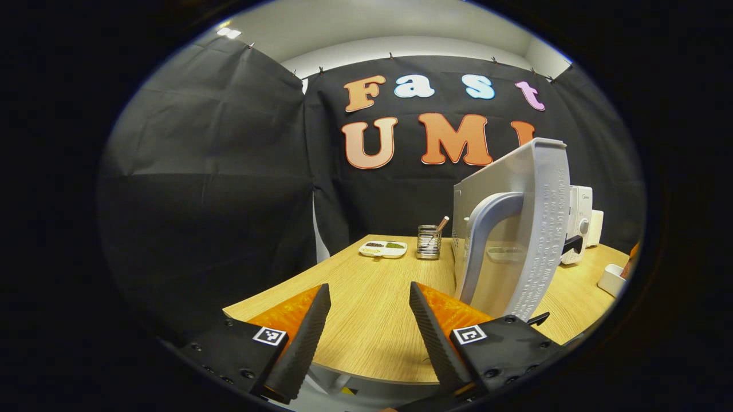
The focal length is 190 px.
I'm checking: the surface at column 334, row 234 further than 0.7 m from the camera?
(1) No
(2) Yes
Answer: (2)
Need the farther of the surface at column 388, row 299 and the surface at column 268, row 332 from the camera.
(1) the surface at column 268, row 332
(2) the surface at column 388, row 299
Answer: (2)
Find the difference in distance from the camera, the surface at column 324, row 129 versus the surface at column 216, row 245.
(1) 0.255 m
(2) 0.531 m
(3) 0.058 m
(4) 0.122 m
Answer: (2)
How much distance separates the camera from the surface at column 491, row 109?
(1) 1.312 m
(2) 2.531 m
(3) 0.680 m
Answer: (3)
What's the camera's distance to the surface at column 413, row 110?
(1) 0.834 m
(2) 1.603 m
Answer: (1)
